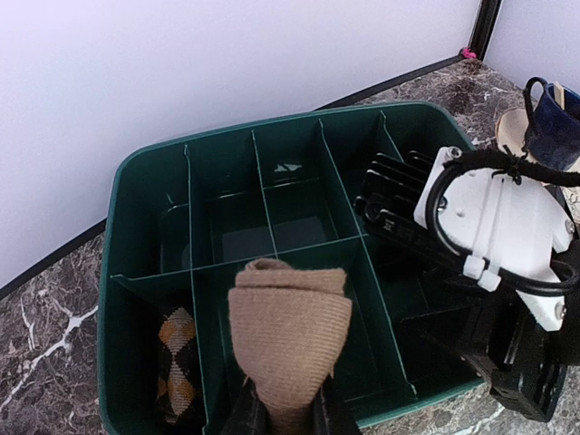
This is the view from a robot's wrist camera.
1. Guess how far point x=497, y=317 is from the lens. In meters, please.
about 0.10 meters
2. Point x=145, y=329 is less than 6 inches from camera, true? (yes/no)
no
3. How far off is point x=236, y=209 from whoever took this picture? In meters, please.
about 0.30 meters
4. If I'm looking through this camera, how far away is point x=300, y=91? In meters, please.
about 0.37 meters
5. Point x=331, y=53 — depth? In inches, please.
about 14 inches
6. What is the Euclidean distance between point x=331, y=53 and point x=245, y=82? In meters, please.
about 0.12 meters
